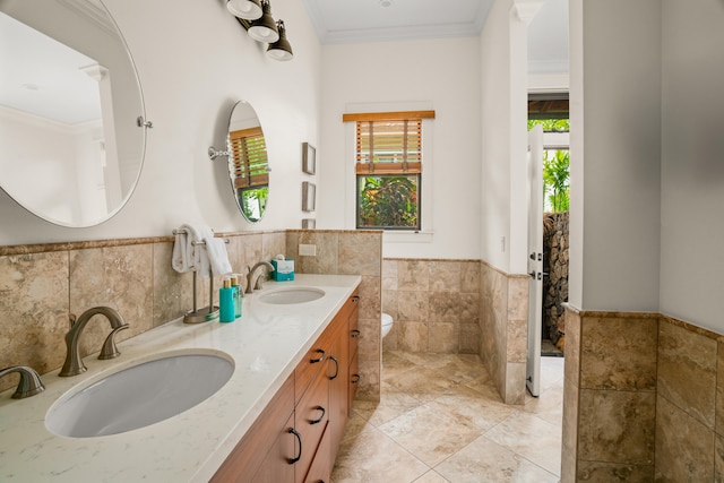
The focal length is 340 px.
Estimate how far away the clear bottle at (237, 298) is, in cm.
129.7
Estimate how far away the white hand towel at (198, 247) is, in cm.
126.3
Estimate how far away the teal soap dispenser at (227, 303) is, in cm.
122.8
